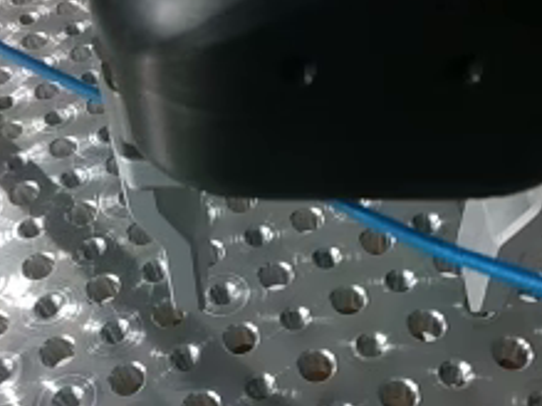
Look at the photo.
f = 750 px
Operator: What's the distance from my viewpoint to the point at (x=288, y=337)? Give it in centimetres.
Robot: 18.0 centimetres
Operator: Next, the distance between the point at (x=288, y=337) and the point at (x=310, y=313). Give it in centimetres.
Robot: 0.9 centimetres
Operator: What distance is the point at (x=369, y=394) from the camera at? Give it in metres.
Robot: 0.168 metres
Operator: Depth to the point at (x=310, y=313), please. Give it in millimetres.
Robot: 185 millimetres
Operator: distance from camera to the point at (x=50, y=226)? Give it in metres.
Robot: 0.212 metres
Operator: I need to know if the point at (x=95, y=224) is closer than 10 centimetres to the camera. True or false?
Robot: false
